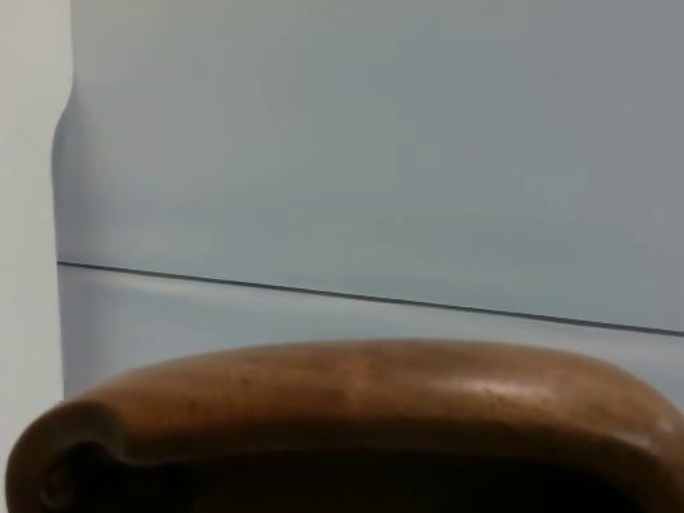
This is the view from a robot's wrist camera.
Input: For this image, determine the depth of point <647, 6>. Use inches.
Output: about 18.4 in
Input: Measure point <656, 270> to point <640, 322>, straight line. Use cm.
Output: about 3.4 cm
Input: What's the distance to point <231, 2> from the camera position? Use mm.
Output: about 535 mm
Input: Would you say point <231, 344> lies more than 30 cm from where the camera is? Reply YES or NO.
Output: YES
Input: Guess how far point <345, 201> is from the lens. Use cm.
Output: about 53.5 cm
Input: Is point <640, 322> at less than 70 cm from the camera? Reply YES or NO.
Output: YES
